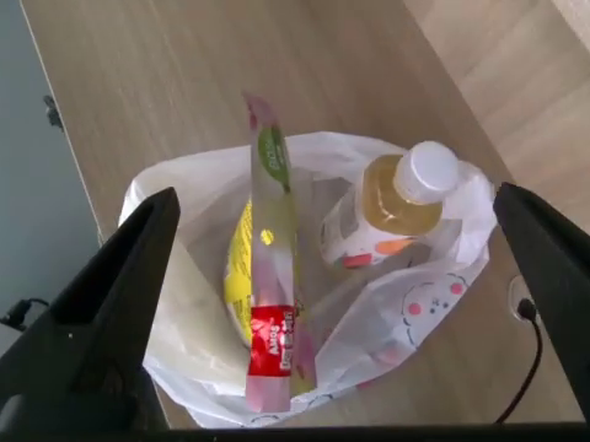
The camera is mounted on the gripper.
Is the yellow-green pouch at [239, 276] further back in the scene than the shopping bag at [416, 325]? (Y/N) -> N
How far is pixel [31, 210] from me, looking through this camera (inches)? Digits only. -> 39.8
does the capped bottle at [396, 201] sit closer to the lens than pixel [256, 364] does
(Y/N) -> N
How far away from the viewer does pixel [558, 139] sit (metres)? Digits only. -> 0.415
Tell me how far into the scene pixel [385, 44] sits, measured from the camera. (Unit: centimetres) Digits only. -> 54.1
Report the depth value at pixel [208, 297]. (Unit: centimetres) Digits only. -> 33.6
